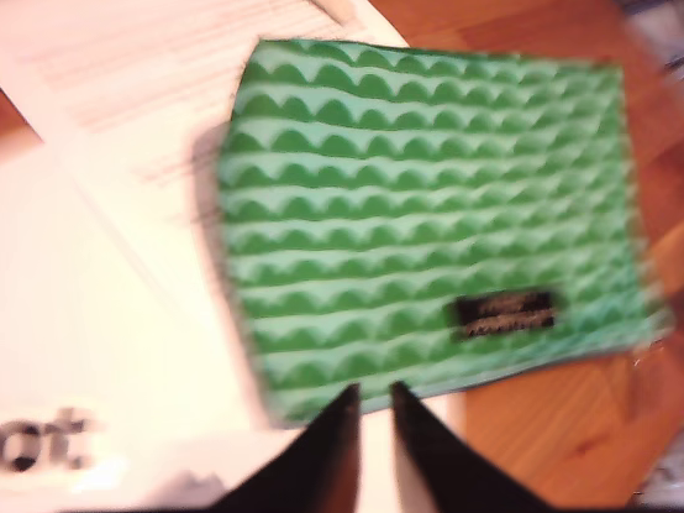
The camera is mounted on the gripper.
[INFO] depth of the surface at (174, 0) (m): 0.28
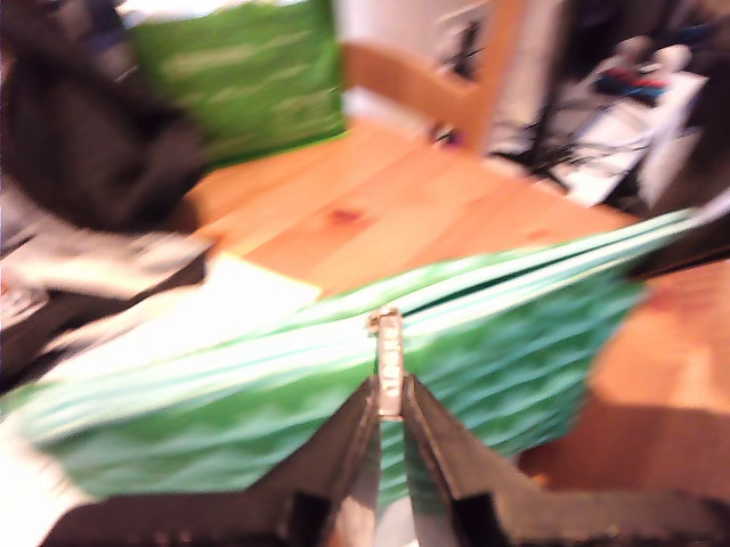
[INFO] depth of the surface at (265, 427) (m): 0.13
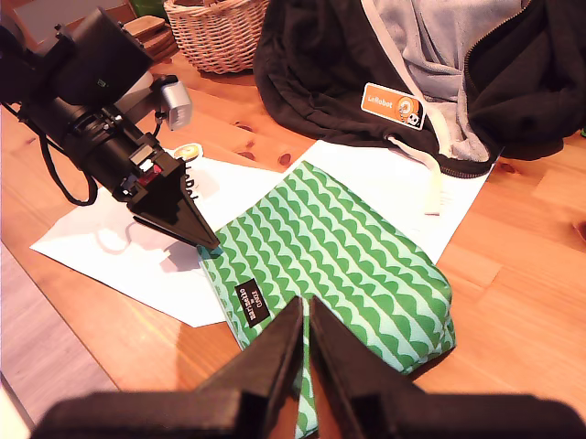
[INFO] depth of the surface at (124, 218) (m): 0.49
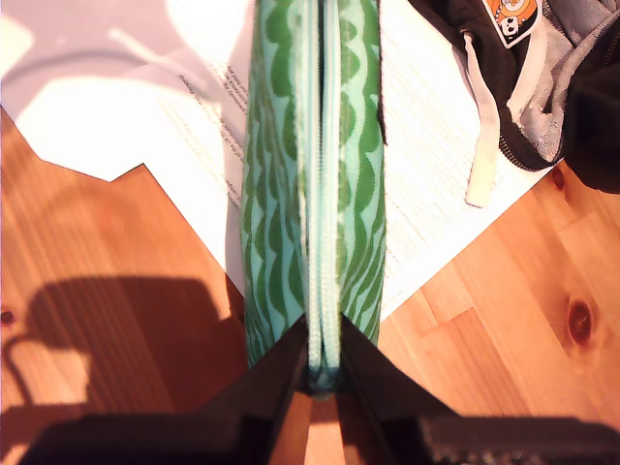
[INFO] depth of the surface at (606, 169) (m): 0.33
